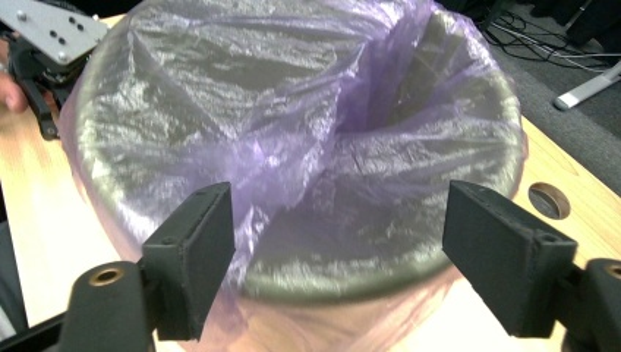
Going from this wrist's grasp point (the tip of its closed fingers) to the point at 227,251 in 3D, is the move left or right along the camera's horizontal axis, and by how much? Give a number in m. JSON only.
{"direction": "left", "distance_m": 0.032}

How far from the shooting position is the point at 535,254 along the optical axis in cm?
6.3

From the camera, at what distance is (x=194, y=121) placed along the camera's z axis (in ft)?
0.48

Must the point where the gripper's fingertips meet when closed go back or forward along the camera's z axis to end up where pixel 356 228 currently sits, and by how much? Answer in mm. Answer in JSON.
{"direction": "forward", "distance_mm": 21}

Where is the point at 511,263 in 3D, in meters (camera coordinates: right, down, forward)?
(0.044, 0.019, 0.069)

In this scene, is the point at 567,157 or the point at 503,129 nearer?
the point at 503,129

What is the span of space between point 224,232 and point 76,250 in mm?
296

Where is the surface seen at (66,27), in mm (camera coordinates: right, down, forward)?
(-210, -129, 273)

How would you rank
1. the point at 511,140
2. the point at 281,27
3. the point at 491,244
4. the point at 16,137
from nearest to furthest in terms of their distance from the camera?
the point at 491,244 < the point at 511,140 < the point at 281,27 < the point at 16,137

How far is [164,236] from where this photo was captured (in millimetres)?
66

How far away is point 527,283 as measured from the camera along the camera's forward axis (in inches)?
2.55

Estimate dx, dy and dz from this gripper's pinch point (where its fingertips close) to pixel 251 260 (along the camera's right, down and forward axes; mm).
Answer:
(-28, 20, -11)

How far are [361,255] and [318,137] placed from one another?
5.5 centimetres

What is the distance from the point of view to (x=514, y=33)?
1.66 meters

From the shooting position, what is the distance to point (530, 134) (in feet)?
1.40

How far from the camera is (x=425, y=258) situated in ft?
0.39

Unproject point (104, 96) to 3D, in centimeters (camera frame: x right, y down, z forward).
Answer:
(-9.4, -3.7, 14.5)

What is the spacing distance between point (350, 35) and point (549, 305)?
0.487 feet

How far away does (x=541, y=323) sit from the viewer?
6.7 cm

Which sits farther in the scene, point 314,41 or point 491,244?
point 314,41

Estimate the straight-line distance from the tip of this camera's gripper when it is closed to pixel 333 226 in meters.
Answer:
0.03

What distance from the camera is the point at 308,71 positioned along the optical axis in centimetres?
16.4

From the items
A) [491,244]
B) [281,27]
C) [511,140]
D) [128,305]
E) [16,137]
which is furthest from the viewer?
[16,137]

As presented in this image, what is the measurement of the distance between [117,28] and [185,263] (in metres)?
0.16

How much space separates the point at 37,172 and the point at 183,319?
0.38 m

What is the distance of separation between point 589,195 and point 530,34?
1.72 meters

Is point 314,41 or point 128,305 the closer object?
point 128,305
